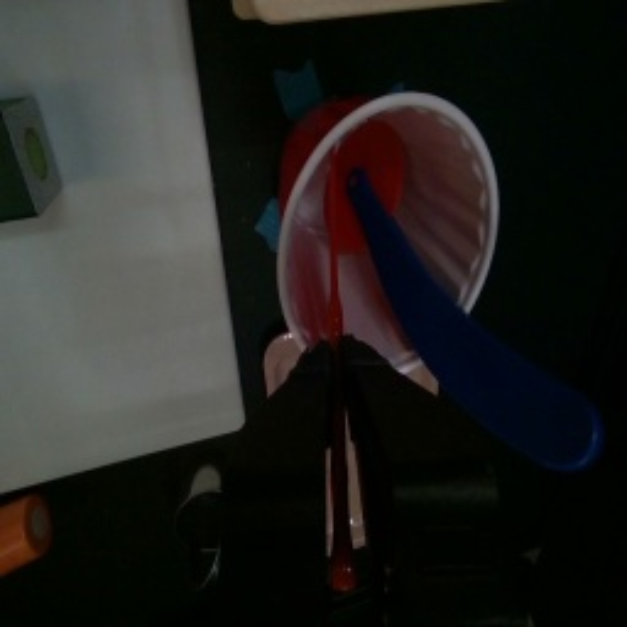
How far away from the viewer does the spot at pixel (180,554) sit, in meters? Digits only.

0.382

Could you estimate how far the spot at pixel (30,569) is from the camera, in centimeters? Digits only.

34.2

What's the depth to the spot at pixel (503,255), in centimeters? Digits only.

33.4

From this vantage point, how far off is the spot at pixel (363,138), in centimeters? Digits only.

24.5

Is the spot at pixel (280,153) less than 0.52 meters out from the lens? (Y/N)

Y

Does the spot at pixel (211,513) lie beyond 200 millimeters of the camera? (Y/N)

Y

